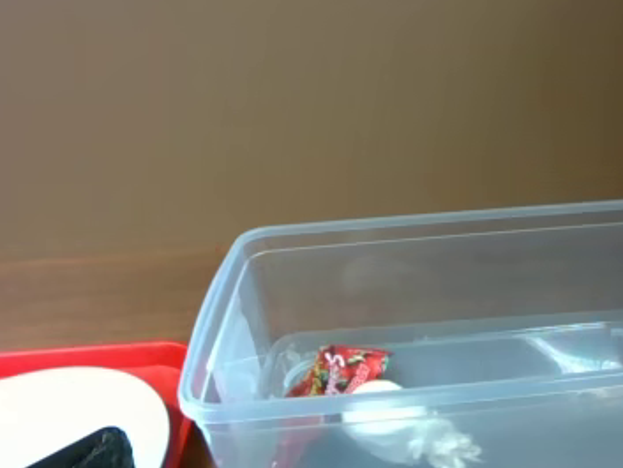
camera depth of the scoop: can't see any scoop
